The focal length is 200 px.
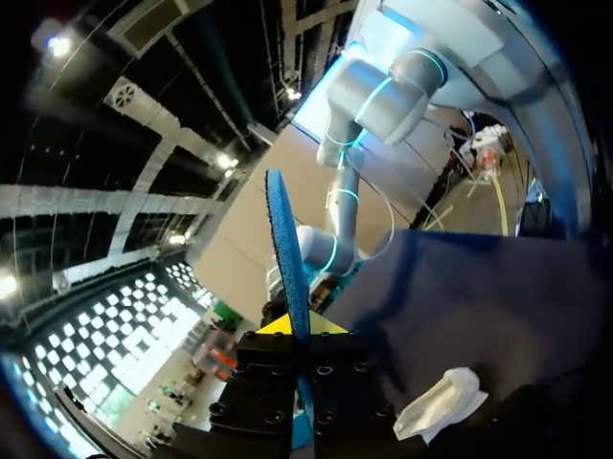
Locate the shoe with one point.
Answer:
[441,405]

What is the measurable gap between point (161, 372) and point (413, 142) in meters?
9.328

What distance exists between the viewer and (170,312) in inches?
238.88

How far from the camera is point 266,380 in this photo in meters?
0.063

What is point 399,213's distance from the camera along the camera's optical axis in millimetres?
2196

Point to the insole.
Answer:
(285, 249)

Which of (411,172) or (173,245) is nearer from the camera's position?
(411,172)

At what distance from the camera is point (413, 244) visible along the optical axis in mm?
750

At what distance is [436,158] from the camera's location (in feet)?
6.918

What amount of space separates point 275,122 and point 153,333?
9.240 metres

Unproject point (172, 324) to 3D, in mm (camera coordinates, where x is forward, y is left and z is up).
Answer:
(5878, 4951, -3396)

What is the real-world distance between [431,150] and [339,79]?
253.3 cm

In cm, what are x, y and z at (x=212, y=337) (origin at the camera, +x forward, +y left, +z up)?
(325.1, 178.3, -198.1)

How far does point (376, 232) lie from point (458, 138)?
5.457 feet

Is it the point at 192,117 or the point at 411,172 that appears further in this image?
the point at 192,117

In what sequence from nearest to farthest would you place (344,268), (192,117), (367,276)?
1. (344,268)
2. (367,276)
3. (192,117)

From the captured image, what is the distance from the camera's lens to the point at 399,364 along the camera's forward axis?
401mm

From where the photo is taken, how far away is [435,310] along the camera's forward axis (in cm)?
43.1

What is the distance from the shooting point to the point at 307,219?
218.0 cm
